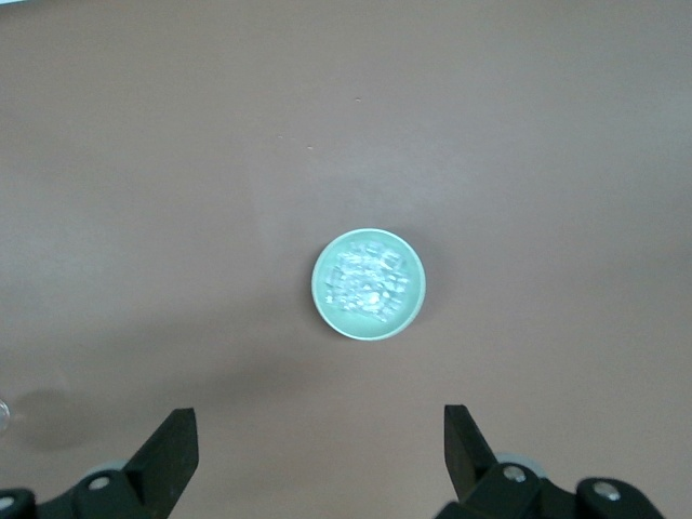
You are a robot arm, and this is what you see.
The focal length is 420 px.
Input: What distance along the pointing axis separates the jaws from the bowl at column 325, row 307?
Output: 0.354 m
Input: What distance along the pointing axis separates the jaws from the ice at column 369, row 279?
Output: 0.369 m
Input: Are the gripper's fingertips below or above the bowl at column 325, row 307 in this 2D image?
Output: below
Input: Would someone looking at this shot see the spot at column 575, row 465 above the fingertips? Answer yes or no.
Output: no
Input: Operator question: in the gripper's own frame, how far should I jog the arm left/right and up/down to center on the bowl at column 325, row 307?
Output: left: 0.014 m / down: 0.039 m
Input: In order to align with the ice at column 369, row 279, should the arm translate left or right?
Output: right
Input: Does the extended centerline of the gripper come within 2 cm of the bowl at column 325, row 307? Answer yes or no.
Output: no
